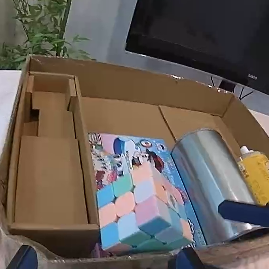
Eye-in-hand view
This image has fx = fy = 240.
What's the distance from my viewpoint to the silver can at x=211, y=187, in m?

The depth is 0.301 m.

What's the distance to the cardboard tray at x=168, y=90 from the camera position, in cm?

That's 52.9 cm.

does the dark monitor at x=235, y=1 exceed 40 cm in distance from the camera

yes

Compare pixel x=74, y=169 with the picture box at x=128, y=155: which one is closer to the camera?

Pixel x=74, y=169 sits closer.

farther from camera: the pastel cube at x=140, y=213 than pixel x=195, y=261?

yes

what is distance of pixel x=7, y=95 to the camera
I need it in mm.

Looks like 432 mm.

